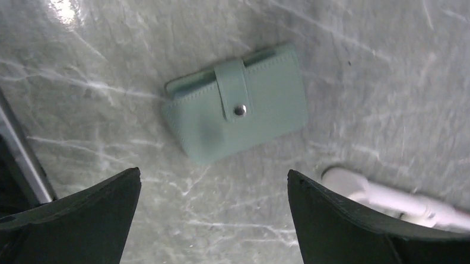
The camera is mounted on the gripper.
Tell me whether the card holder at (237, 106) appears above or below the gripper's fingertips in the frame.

Above.

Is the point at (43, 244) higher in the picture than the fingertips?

No.

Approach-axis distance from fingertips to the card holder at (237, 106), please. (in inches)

2.5 inches.

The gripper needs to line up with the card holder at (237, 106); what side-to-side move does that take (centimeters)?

1.6 centimeters to the right.

